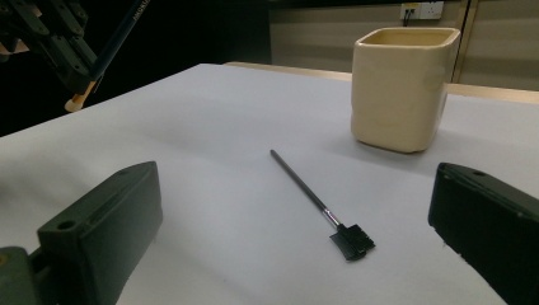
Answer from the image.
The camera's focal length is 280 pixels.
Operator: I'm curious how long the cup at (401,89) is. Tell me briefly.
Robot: 133 mm end to end.
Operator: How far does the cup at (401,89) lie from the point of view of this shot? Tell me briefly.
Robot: Roughly 250 mm from the viewpoint.
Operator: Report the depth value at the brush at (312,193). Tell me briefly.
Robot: Depth: 251 mm.
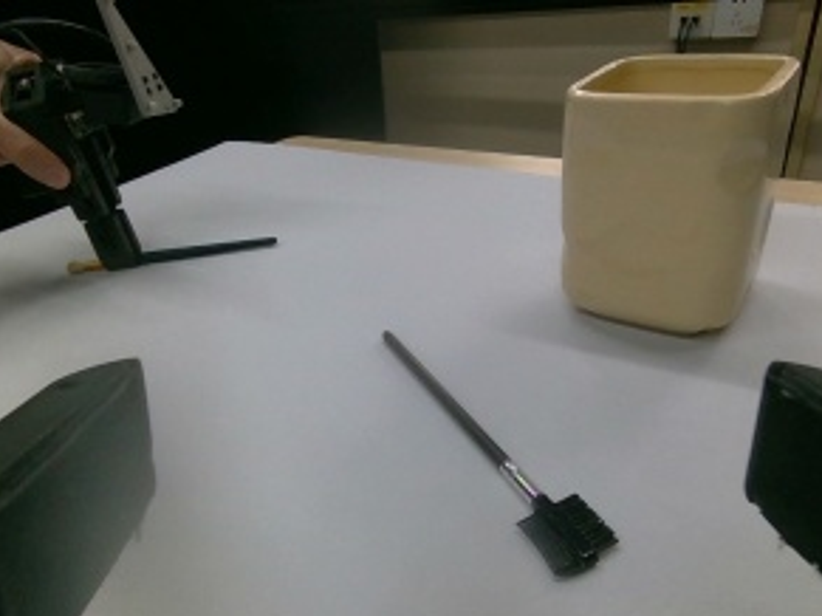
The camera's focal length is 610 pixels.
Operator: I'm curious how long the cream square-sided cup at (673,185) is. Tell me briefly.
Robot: 135 mm end to end.
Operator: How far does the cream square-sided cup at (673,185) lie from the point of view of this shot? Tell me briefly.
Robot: Roughly 247 mm from the viewpoint.
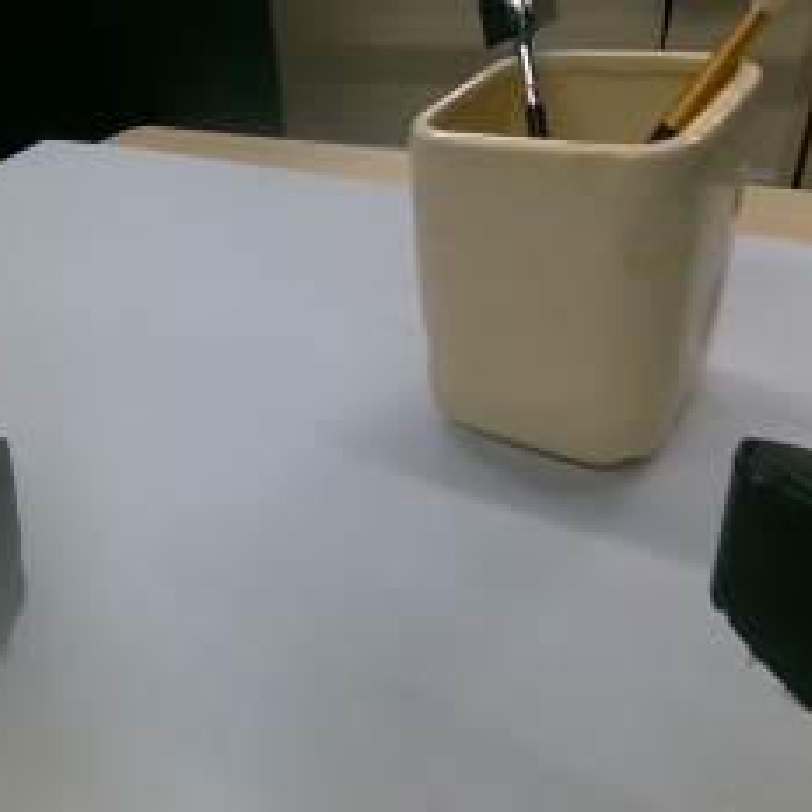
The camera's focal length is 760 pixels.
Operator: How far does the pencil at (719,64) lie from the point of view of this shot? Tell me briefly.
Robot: Roughly 215 mm from the viewpoint.
